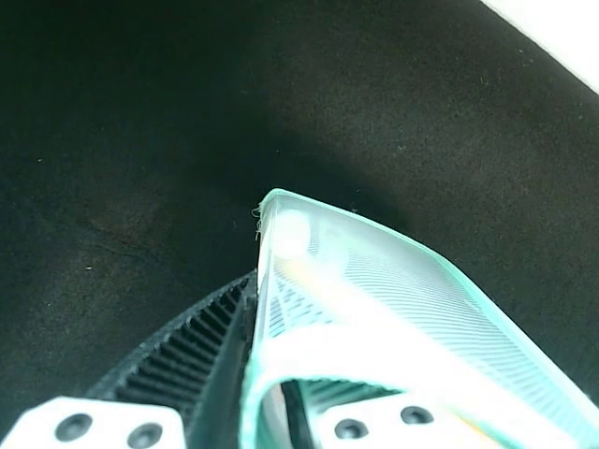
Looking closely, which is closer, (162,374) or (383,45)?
(162,374)

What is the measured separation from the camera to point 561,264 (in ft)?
0.74

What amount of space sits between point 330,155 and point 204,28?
3.19 inches

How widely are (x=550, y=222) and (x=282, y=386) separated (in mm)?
190

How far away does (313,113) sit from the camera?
20.2 centimetres

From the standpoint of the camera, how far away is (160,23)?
189mm

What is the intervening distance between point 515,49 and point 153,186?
18.8cm

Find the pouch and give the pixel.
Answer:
[393,299]

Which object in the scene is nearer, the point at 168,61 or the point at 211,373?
the point at 211,373

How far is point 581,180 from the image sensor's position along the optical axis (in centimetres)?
22.1

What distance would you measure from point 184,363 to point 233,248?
11.4cm

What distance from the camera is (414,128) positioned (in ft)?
0.68

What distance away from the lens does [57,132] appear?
0.19 m

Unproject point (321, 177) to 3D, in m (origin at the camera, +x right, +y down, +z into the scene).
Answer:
(0.011, -0.022, 0.206)

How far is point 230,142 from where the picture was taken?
0.20 m

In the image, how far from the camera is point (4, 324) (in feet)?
0.65

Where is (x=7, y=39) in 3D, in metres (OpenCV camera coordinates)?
(-0.126, -0.079, 0.182)
